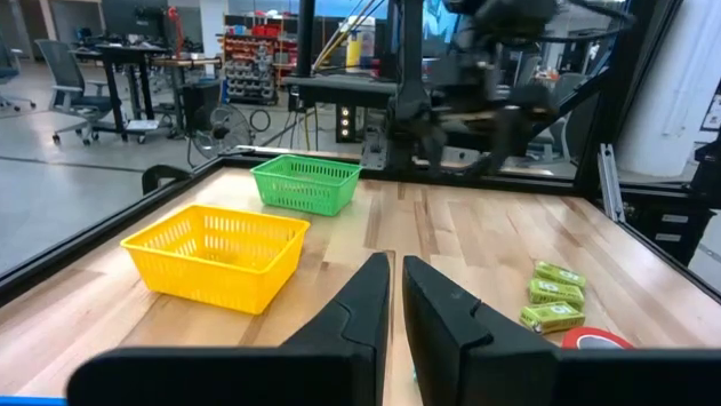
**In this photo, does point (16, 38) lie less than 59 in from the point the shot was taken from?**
Nope

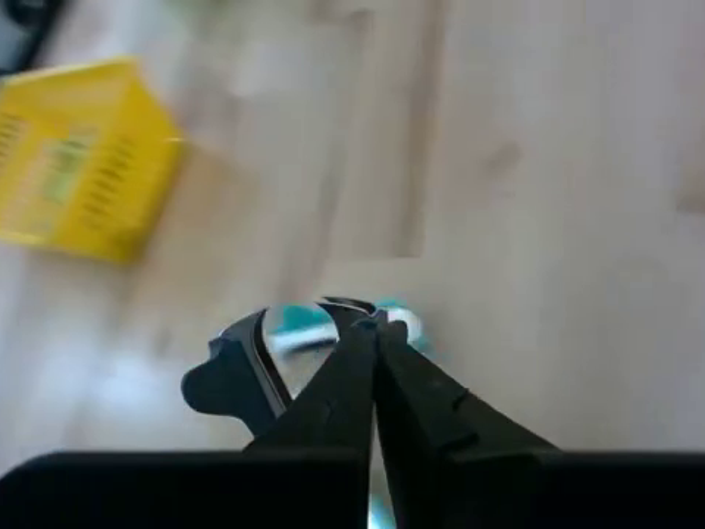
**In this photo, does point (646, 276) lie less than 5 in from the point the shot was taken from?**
Nope

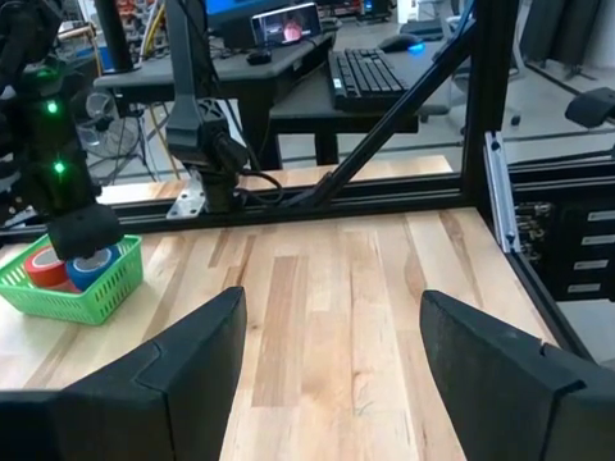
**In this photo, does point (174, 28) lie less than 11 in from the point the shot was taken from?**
Nope

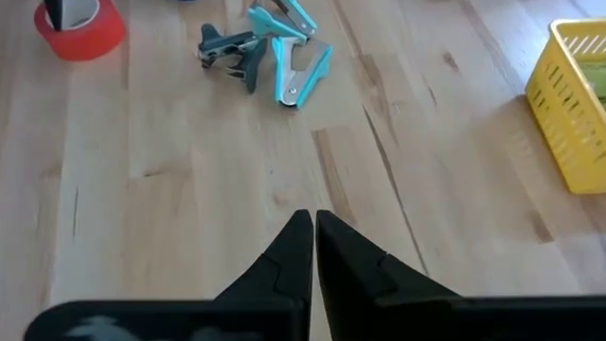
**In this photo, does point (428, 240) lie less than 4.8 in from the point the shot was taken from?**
Nope

